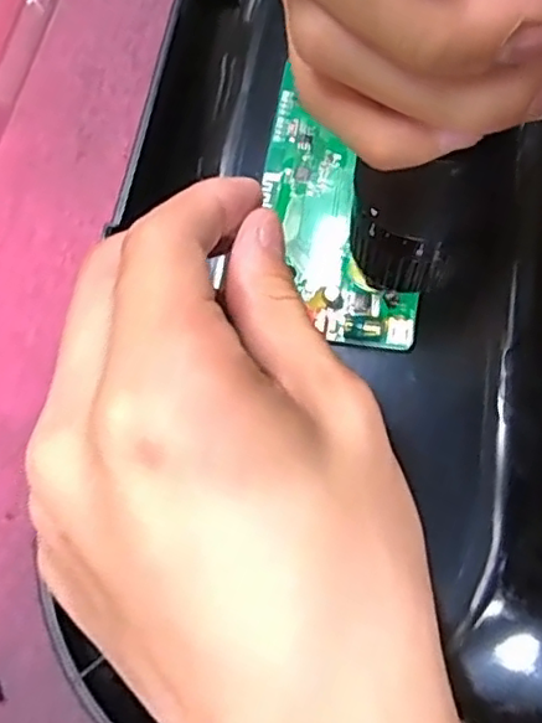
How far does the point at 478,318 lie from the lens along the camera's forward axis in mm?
240

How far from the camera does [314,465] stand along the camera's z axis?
0.473ft

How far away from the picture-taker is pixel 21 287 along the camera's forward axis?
10.61 inches

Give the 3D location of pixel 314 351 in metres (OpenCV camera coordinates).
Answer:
(0.010, -0.003, 0.170)

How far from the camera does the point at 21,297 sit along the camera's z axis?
0.27m

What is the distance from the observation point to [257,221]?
0.606 feet

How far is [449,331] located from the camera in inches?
9.56

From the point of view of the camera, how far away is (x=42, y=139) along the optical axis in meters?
0.28

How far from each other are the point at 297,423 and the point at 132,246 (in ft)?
0.17

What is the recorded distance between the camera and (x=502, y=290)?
0.771 feet

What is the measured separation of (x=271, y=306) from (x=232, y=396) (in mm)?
43

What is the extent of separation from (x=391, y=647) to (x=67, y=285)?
0.17 m

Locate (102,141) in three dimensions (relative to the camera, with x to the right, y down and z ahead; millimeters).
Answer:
(-64, -84, 273)

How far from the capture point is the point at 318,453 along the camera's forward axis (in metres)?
0.15

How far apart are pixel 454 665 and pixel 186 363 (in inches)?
5.44

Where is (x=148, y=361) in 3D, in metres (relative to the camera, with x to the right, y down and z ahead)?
(-0.021, -0.001, 0.133)

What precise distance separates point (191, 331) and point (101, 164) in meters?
0.16
